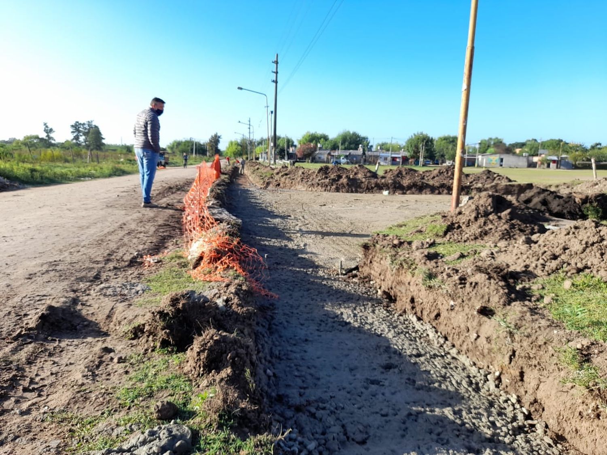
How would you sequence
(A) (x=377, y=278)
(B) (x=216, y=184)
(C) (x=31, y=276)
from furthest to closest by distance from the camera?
1. (B) (x=216, y=184)
2. (A) (x=377, y=278)
3. (C) (x=31, y=276)

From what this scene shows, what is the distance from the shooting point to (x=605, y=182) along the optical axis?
42.7ft

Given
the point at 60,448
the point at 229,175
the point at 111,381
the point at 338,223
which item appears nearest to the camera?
the point at 60,448

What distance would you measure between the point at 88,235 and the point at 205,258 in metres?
2.33

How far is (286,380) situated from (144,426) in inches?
50.9

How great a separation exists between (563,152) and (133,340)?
294 ft

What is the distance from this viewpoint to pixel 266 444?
6.43ft

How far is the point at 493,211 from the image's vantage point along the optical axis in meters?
6.46

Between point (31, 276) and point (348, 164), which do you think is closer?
point (31, 276)

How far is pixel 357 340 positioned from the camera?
3.96 m

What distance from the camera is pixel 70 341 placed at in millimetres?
2885

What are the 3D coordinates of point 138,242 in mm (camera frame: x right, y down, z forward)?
(-2462, 223, 5742)

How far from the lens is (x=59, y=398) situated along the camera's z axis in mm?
2209

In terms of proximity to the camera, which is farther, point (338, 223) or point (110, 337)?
point (338, 223)

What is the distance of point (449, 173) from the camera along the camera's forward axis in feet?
70.8

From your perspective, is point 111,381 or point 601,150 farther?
point 601,150

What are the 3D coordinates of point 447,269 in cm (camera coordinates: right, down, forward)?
(176, 51, 473)

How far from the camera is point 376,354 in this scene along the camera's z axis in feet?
12.2

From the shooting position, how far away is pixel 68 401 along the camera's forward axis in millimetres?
2188

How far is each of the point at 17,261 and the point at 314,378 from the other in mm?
3625

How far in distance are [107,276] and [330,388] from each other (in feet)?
9.06

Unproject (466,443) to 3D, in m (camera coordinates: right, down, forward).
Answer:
(1.13, 1.49, 2.66)

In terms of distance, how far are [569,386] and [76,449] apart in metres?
3.08
